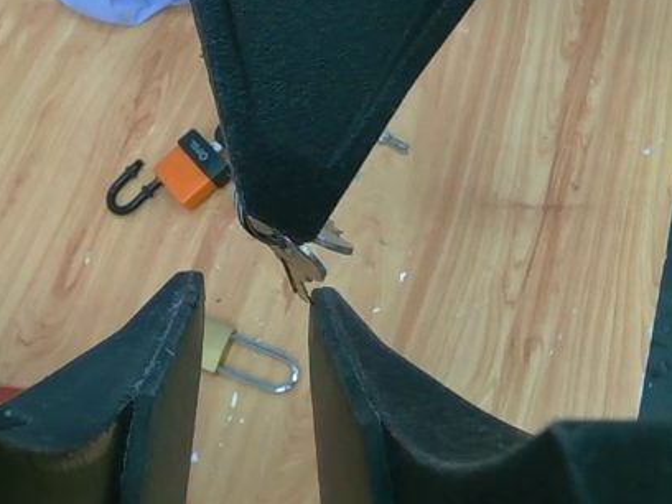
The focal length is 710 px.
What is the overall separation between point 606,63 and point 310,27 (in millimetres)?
431

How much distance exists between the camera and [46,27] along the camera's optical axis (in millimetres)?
588

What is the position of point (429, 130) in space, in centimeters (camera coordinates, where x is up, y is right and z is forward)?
(8.1, 6.0, 47.8)

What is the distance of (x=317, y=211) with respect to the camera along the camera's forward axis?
0.351 feet

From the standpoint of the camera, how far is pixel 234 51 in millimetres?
94

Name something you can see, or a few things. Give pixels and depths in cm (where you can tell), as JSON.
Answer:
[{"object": "orange padlock", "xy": [183, 173], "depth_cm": 47.5}, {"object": "keys", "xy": [297, 256]}]

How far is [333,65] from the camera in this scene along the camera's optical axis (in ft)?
0.313

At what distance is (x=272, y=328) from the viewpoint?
1.447 feet

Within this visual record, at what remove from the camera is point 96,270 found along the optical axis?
1.571 ft

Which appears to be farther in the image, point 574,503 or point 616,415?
point 616,415

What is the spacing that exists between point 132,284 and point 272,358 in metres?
0.113

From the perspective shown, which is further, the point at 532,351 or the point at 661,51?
the point at 661,51

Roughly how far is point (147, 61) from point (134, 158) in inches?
3.60

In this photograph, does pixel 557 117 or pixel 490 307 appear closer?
pixel 490 307

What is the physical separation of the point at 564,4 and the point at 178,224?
0.306 meters

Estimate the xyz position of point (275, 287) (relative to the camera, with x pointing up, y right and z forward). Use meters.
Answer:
(-0.022, -0.039, 0.452)

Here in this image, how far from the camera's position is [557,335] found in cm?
41.1

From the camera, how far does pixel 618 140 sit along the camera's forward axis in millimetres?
452
